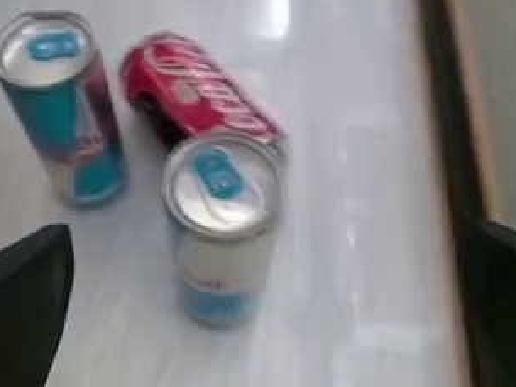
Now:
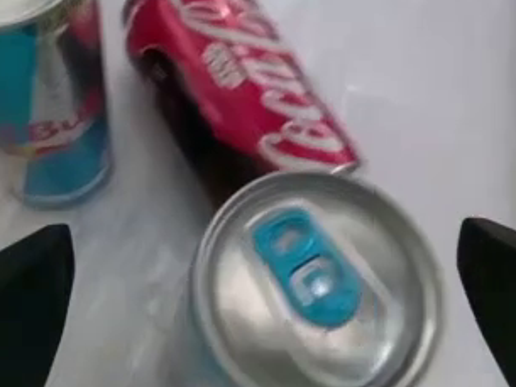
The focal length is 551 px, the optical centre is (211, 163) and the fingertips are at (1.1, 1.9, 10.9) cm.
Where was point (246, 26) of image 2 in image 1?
[196, 66]
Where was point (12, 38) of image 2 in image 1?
[61, 88]
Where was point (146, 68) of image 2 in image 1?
[138, 104]
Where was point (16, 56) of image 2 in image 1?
[63, 99]
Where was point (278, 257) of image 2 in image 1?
[205, 172]
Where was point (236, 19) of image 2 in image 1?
[189, 63]
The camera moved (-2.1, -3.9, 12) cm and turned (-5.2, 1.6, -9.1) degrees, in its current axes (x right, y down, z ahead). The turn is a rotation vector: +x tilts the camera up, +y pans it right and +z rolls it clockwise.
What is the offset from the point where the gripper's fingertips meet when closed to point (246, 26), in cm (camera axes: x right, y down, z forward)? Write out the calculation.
In image 1: (196, 66)
Lens distortion: small
With the camera's turn undone = (196, 66) rotated by (5.2, -1.6, 9.1) degrees = (200, 11)
Parallax in x = 200 - 246 = -46 px
Pixels from centre = 200 - 211 = -11 px
Depth = (focal length · move right - pixels from centre · move ahead) / parallax = (551 · (-2.1) - (-11) · 12) / (-46) = (-1157.1 - (-132)) / (-46) = -1025.1 / (-46) = 22.3 cm
Right of the camera = (x - centre x) · depth / focal length = (246 - 211) · 22.3 / 551 = 1.4 cm
Down from the camera = (y - centre y) · depth / focal length = (26 - 163) · 22.3 / 551 = -5.5 cm
From the fingertips = (right, down, depth) - fingertips = (1.4, -5.5, 22.3) - (1.1, 1.9, 10.9) = (0.3, -7.4, 11.4) cm
Between the fingers? no
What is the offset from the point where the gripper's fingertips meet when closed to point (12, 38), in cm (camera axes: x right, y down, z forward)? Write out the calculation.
In image 1: (61, 88)
Lens distortion: small
With the camera's turn undone = (61, 88) rotated by (5.2, -1.6, 9.1) degrees = (60, 11)
Parallax in x = 60 - 12 = 48 px
Pixels from centre = 60 - 211 = -151 px
Depth = (focal length · move right - pixels from centre · move ahead) / parallax = (551 · (-2.1) - (-151) · 12) / 48 = (-1157.1 - (-1812)) / 48 = 654.9 / 48 = 13.6 cm
Right of the camera = (x - centre x) · depth / focal length = (12 - 211) · 13.6 / 551 = -4.9 cm
Down from the camera = (y - centre y) · depth / focal length = (38 - 163) · 13.6 / 551 = -3.1 cm
From the fingertips = (right, down, depth) - fingertips = (-4.9, -3.1, 13.6) - (1.1, 1.9, 10.9) = (-6.0, -5.0, 2.7) cm
Between the fingers? no
